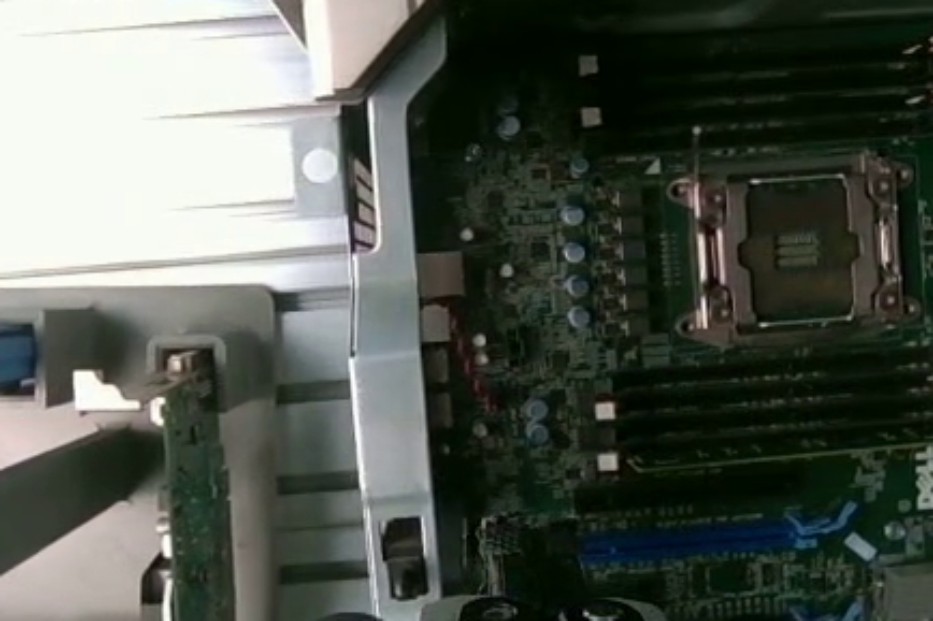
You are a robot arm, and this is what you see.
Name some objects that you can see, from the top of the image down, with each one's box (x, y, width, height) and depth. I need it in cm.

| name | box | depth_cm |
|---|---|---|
| silver square processor | [669, 153, 251, 193] | 34.5 |
| blue plastic part | [787, 501, 71, 36] | 33.8 |
| blue plastic part | [578, 520, 239, 47] | 35.0 |

